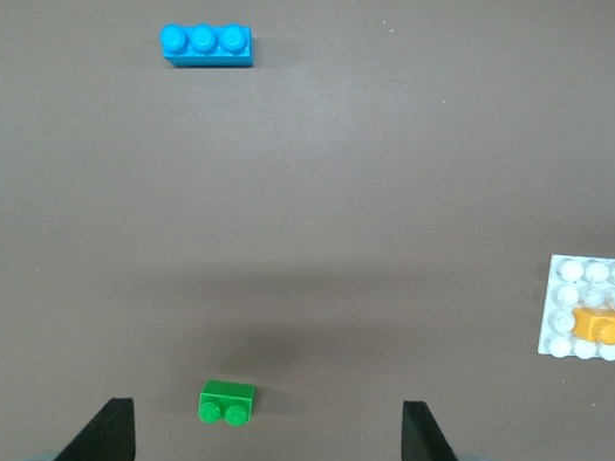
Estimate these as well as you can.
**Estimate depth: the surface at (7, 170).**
About 53.5 centimetres

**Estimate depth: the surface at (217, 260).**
About 55.3 centimetres

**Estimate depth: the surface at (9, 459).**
About 57.9 centimetres

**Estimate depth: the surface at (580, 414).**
About 58.7 centimetres

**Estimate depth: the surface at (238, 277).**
About 55.6 centimetres

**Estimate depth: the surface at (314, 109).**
About 53.4 centimetres

